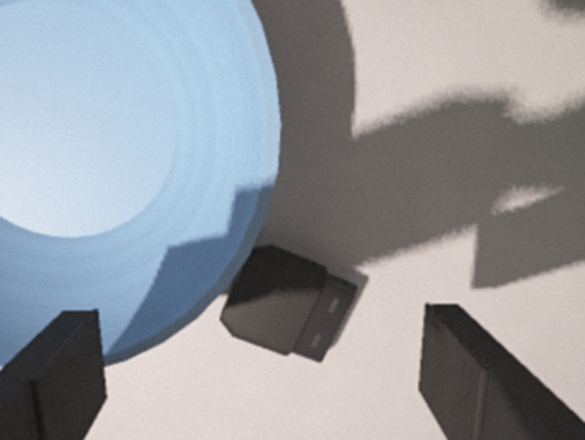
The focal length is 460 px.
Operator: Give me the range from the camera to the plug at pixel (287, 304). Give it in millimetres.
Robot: Relative to the camera, the plug at pixel (287, 304) sits at a depth of 142 mm.
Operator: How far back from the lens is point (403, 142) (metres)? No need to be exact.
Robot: Point (403, 142) sits 0.15 m from the camera.
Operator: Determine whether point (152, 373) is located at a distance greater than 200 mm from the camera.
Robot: No
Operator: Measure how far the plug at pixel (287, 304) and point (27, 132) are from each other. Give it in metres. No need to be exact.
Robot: distance from the plug at pixel (287, 304) to point (27, 132) is roughly 0.09 m
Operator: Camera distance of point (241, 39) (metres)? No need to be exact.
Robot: Looking through the camera, point (241, 39) is about 0.11 m away.
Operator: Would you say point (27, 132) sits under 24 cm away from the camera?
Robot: Yes
